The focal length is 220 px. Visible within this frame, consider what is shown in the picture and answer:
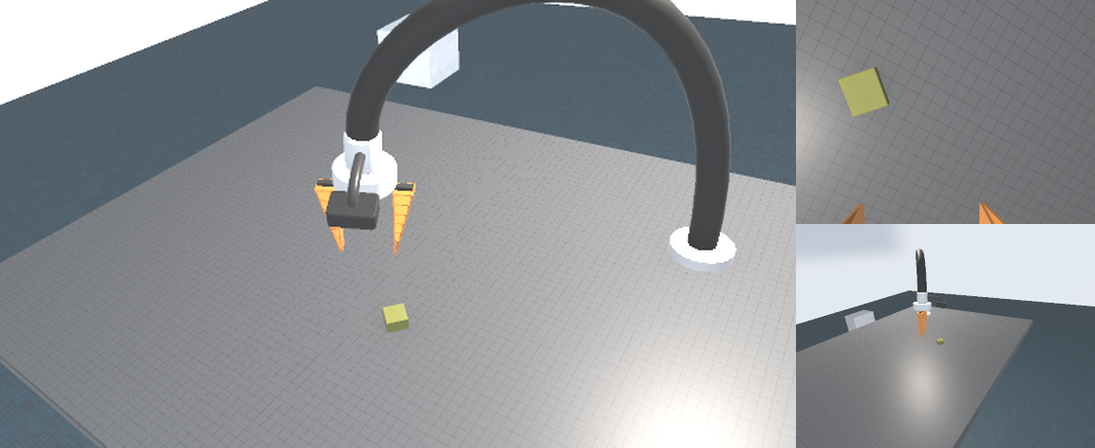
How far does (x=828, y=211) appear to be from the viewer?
0.669ft

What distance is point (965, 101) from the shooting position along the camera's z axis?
0.21m

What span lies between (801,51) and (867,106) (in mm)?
75

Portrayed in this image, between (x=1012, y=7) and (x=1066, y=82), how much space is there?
9.2cm

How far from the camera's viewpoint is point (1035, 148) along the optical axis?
23.7cm

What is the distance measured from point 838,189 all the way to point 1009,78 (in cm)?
19.9

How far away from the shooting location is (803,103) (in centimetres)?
17.9

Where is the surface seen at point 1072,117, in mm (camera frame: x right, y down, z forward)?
(129, 5, 238)

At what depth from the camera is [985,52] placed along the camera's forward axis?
20.5 centimetres

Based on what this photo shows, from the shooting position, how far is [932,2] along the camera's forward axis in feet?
0.61

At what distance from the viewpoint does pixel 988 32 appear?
20.2 cm

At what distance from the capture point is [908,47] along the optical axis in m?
0.19

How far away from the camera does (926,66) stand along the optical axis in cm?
19.6

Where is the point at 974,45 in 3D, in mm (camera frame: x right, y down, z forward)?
(25, -60, 201)

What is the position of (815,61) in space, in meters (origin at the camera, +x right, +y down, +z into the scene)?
(-0.113, -0.043, 0.174)
